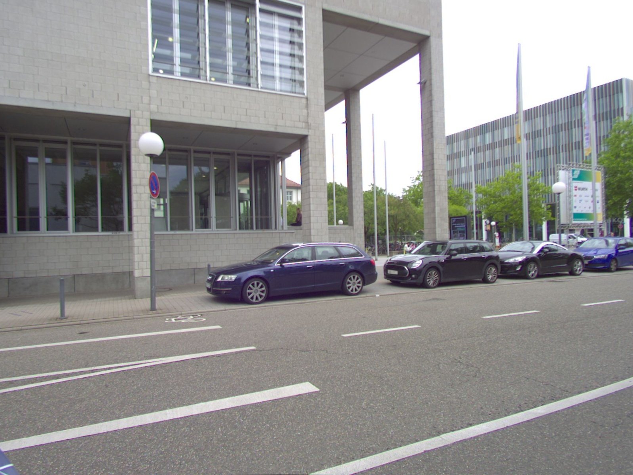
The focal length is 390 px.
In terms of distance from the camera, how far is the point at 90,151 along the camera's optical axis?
1245 centimetres

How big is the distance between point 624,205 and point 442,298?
45.3 m

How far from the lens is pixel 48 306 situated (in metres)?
10.0

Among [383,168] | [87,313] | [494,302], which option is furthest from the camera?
[383,168]

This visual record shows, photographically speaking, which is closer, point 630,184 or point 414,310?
point 414,310

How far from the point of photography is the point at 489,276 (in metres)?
13.5

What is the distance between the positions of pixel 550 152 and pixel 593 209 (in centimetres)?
6916

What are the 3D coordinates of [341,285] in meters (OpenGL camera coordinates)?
(0.66, -1.25, -10.65)

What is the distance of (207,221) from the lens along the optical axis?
47.9 ft

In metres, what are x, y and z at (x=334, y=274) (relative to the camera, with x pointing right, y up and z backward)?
(0.46, -0.95, -10.48)

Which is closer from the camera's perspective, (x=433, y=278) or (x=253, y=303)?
(x=253, y=303)

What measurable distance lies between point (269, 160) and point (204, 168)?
12.8 ft

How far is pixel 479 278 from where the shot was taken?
1341cm

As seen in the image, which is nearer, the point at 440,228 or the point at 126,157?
the point at 126,157

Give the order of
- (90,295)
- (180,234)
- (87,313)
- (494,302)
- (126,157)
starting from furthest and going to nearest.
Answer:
(180,234) > (126,157) > (90,295) > (494,302) > (87,313)

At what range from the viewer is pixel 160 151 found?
8.68 metres

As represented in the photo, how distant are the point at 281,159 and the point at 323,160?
269 centimetres

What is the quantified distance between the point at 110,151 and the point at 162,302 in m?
5.68

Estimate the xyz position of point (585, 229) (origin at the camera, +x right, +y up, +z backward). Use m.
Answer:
(15.21, 0.44, -23.71)

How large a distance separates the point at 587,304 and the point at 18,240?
14986 mm

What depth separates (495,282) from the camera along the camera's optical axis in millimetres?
13683

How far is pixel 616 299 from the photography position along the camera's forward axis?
34.0ft

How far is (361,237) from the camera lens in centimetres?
2043
